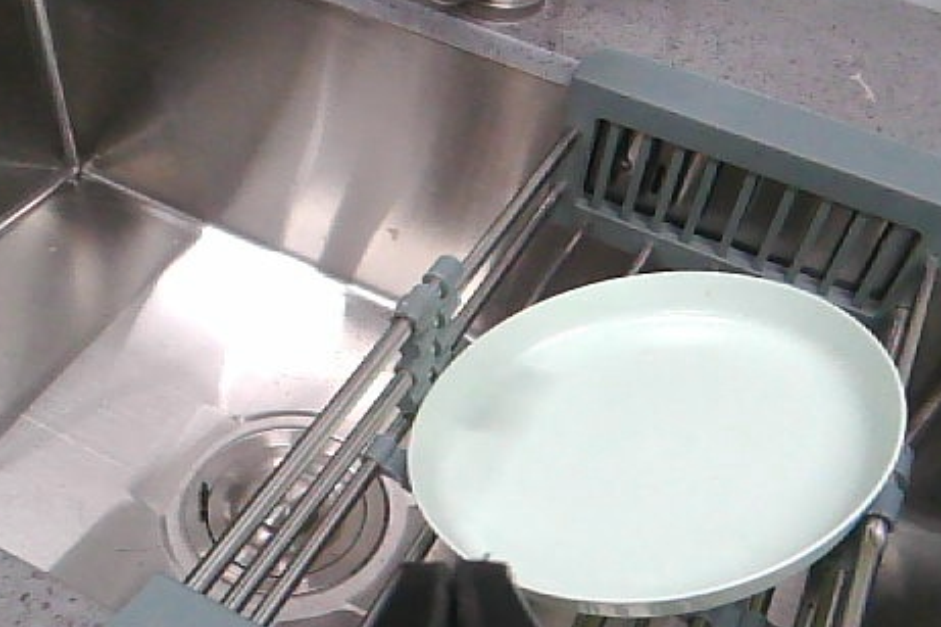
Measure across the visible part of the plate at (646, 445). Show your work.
Real size ~ 17.7 cm
Opposite edges: (413, 482), (905, 406)
Size in pixels = sqrt((905 - 413)**2 + (482 - 406)**2) = 498 px
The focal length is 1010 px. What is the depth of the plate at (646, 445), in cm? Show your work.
Depth = focal length * real size / size in pixels = 1010 * 17.7 / 498 = 35.9 cm
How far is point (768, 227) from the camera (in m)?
0.492
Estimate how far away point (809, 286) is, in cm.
49.9
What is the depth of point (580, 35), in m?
0.512
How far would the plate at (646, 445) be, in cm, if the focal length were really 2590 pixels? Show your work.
Depth = focal length * real size / size in pixels = 2590 * 17.7 / 498 = 92.1 cm
